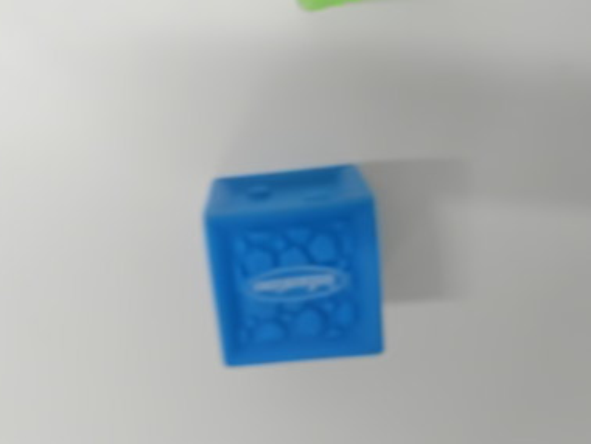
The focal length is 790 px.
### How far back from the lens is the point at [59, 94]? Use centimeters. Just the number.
28.0

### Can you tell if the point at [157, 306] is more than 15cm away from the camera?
yes

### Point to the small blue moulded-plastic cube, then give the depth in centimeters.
[294, 267], 24.8cm

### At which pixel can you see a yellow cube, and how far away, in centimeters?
no yellow cube visible

